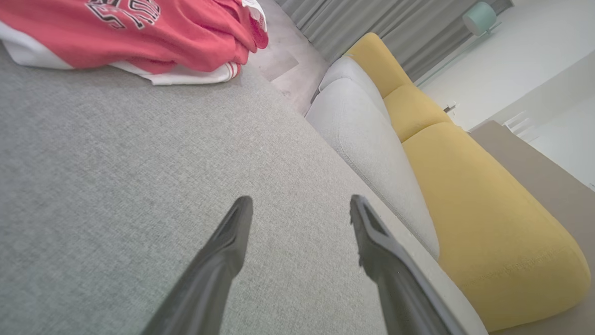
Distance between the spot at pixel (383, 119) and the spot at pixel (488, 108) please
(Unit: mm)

About 1066 millimetres, straight-line.

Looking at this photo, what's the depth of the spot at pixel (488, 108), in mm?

That's 1794 millimetres.

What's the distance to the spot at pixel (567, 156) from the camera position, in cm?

136.5 centimetres or so.

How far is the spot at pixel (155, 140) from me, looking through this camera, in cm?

Somewhere near 17.9 centimetres.

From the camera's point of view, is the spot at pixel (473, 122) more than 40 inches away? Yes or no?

Yes

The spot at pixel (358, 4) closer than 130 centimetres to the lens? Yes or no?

No

